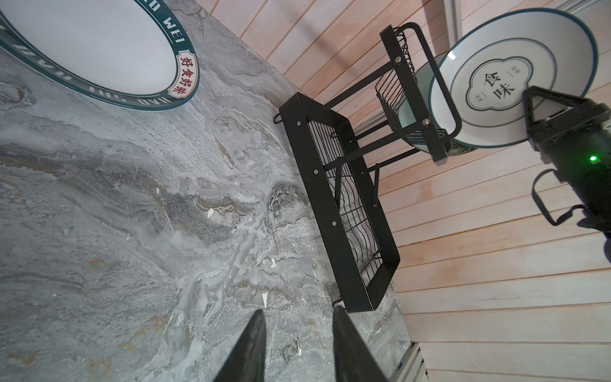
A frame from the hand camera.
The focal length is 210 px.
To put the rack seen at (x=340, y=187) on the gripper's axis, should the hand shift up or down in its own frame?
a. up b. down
b. down
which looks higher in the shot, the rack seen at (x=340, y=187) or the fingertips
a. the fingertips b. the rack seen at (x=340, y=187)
b. the rack seen at (x=340, y=187)
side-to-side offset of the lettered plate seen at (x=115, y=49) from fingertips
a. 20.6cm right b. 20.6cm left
b. 20.6cm left
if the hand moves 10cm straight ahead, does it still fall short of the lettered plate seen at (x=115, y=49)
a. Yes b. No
a. Yes
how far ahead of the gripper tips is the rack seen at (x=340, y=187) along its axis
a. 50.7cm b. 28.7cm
b. 28.7cm
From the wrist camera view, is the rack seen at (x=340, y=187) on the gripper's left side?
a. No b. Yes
a. No
